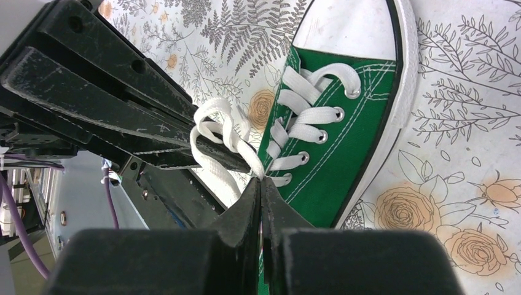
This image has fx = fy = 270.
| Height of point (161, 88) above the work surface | 0.120 metres |
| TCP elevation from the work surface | 0.085 metres |
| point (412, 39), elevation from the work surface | 0.025 metres |
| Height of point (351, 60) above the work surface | 0.041 metres |
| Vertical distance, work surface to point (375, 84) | 0.035 metres |
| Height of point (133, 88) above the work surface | 0.133 metres |
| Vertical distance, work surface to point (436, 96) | 0.000 metres |
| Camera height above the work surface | 0.200 metres |
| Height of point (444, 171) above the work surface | 0.000 metres |
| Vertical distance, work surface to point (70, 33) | 0.159 metres |
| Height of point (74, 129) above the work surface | 0.150 metres |
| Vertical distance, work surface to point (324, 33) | 0.044 metres |
